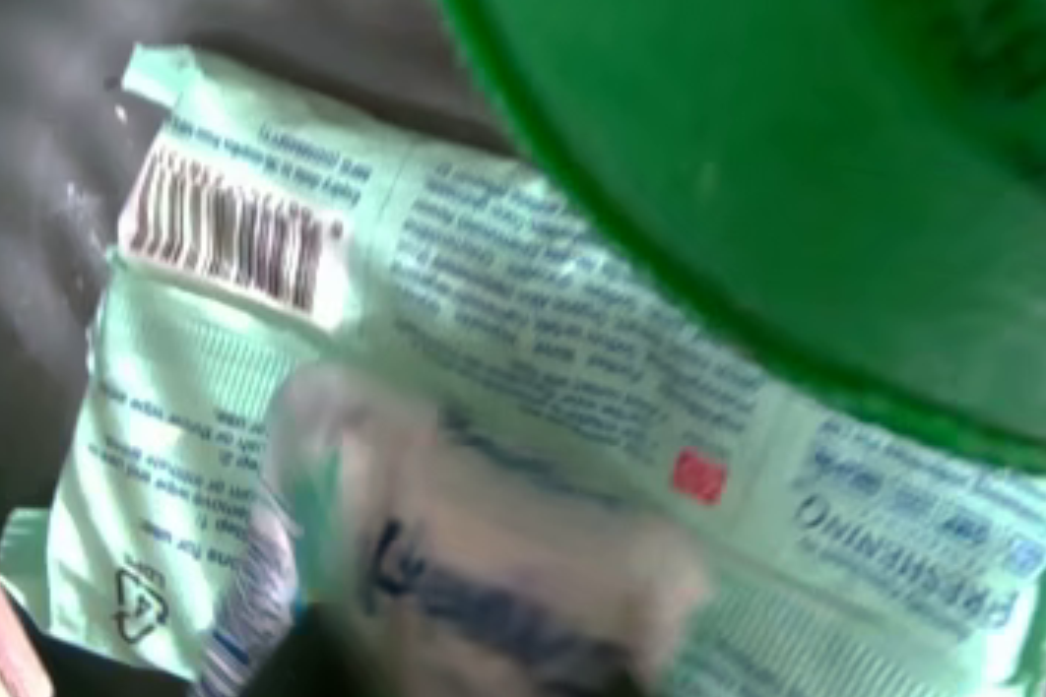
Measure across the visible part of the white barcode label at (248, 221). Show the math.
Actual span ≈ 1.3 cm
Endpoints: (222, 288), (263, 184)
Span in the image = √((263 − 222)² + (288 − 184)²) = 112 px
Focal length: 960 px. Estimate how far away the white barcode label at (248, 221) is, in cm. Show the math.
Distance from the camera = focal length × actual span / span in the image = 960 × 1.3 / 112 = 11.1 cm
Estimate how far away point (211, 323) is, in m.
0.112
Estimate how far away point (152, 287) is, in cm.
11.4
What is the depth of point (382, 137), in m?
0.110
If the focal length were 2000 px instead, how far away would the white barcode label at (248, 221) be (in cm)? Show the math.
Distance from the camera = focal length × actual span / span in the image = 2000 × 1.3 / 112 = 23.2 cm
